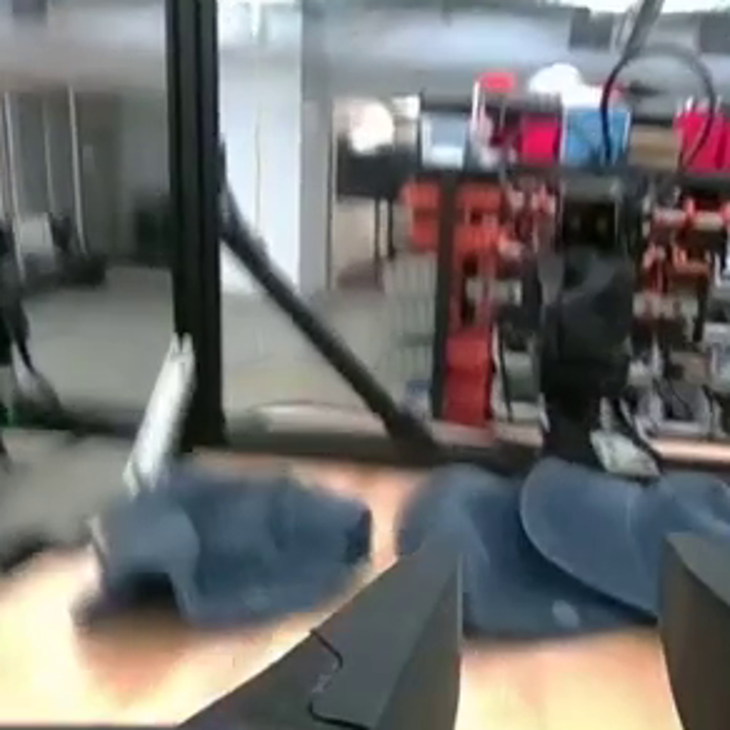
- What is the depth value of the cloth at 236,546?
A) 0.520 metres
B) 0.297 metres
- A) 0.520 metres
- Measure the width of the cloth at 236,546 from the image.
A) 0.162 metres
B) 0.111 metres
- A) 0.162 metres
